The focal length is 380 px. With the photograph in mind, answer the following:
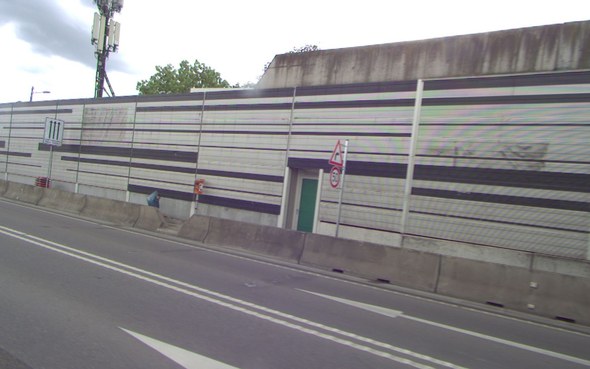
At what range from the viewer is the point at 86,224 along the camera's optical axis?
43.0ft

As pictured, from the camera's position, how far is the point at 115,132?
17277mm

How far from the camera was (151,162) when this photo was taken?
52.0ft

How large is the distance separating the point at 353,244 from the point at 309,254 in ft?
4.11

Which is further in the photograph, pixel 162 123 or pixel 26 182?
pixel 26 182

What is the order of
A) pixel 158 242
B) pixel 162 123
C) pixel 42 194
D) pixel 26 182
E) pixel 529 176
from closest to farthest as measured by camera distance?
pixel 529 176 → pixel 158 242 → pixel 162 123 → pixel 42 194 → pixel 26 182

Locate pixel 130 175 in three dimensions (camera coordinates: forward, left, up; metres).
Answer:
(16.49, 7.07, 0.35)

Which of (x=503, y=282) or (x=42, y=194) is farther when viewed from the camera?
(x=42, y=194)

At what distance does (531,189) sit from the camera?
29.4ft

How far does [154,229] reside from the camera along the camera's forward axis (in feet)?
43.6

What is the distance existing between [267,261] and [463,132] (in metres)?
5.96

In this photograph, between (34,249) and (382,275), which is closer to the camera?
(34,249)

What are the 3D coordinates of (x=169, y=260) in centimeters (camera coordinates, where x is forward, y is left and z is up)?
(842, 278, -163)

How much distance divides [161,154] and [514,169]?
12.4 metres

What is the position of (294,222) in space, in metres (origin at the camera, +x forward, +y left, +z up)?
(12.83, 0.03, -1.23)

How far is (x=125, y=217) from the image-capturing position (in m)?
14.3

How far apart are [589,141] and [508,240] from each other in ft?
8.66

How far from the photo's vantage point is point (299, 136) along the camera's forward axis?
40.2 ft

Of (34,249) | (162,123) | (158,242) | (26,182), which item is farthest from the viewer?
(26,182)

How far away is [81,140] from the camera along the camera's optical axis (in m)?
18.8

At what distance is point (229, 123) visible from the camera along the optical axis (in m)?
13.8

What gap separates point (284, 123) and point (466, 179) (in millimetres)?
5780

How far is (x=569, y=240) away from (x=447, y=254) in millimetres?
2565
